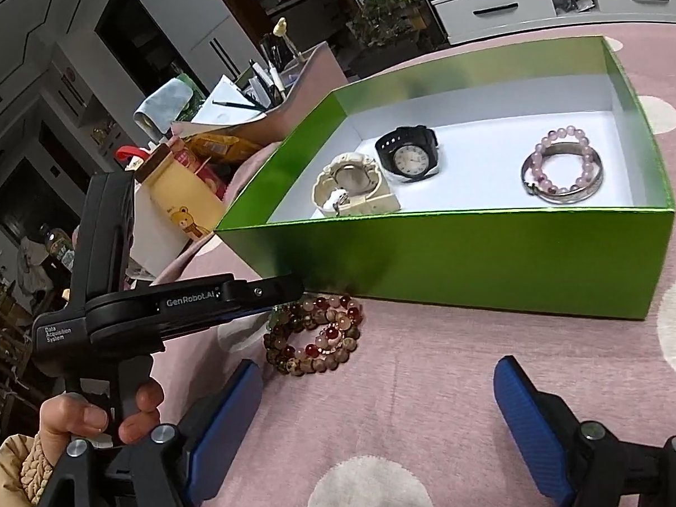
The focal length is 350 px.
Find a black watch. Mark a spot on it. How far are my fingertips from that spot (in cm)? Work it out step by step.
Where the fingertips would meet: pixel (383, 365), depth ≈ 12.9 cm
Black watch: pixel (408, 150), depth ≈ 26.3 cm
Forward = object depth − fingertip depth = 26.3 − 12.9 = 13.4 cm
Right of the fingertips ≈ 2.1 cm
Down from the fingertips ≈ -13.2 cm
Straight-line distance = √(forward² + right² + down²) = √(13.4² + 2.1² + (-13.2)²) = 18.9 cm
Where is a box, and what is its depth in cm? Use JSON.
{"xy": [489, 243], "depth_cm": 13.6}
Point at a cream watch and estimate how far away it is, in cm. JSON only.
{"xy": [352, 175], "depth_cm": 28.5}
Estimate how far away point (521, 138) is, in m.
0.26
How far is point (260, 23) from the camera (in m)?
2.07
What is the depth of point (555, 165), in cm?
21.9
